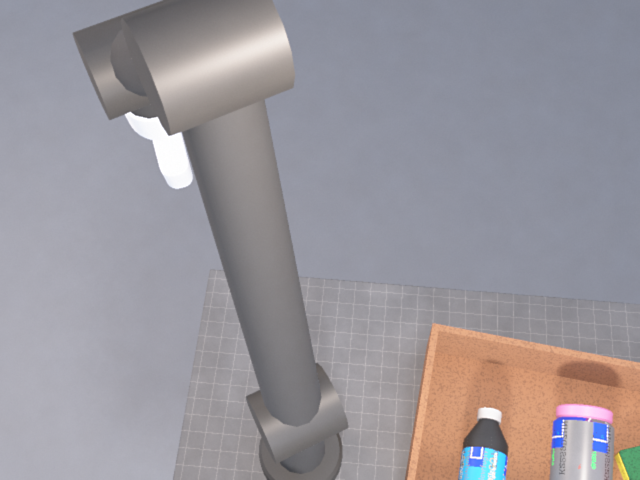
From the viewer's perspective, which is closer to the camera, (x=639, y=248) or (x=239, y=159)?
(x=239, y=159)

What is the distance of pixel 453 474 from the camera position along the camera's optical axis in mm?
1076

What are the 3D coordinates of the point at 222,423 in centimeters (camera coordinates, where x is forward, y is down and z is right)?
(111.4, 24.1, -12.8)

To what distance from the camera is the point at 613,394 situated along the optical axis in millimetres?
1125

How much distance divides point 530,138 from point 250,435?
1.261 meters

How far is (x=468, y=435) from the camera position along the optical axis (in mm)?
1060

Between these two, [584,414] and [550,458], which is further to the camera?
[550,458]

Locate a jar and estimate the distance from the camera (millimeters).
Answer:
(582, 443), 1006 millimeters

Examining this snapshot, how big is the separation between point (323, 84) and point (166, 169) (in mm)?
1360

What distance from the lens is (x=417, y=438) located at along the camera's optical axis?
3.365ft

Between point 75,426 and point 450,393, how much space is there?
3.062 feet

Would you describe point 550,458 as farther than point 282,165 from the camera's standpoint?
No

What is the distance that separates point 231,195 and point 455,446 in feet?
2.013

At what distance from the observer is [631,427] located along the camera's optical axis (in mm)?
1103

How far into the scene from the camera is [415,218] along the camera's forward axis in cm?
198.0

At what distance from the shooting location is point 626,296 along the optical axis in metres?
1.878

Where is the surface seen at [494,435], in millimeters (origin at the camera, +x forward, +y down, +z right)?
(1046, 241, 215)

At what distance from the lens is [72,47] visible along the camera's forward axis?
2.244 metres
